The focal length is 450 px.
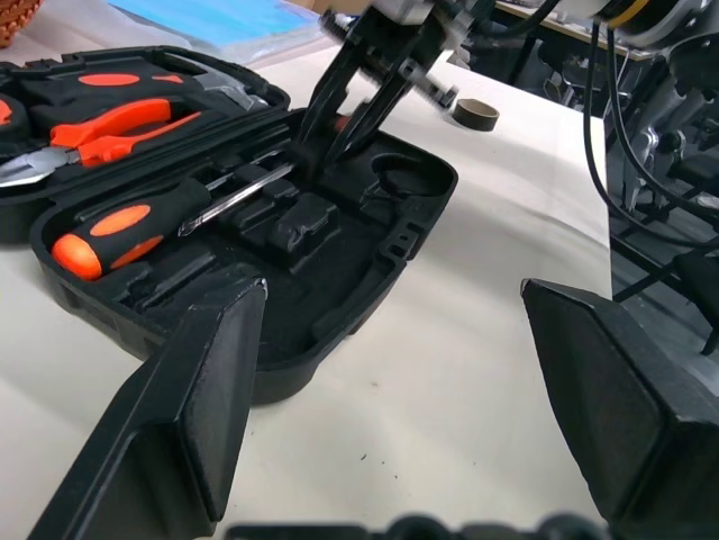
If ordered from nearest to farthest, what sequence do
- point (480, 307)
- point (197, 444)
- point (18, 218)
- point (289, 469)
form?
point (197, 444), point (289, 469), point (18, 218), point (480, 307)

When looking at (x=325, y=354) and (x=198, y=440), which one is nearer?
(x=198, y=440)

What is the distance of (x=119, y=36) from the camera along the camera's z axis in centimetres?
39.0

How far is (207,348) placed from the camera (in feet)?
0.222

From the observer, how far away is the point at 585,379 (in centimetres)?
7.7

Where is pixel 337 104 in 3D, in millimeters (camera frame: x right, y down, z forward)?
(-14, -106, 282)

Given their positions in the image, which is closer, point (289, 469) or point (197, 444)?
point (197, 444)

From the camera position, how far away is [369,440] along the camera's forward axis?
16.6cm

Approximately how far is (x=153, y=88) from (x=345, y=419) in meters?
0.250

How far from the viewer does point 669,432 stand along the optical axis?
5.9 centimetres

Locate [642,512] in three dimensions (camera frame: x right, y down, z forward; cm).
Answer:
(4.2, 3.6, 6.5)

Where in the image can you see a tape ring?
(476, 111)

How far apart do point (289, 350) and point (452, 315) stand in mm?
90

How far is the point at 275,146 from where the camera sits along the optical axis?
287 millimetres

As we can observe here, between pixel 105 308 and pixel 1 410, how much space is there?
4.5cm

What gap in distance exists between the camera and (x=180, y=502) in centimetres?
6.3

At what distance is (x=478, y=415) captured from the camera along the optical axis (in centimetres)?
18.4

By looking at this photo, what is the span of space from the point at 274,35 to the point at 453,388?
457mm
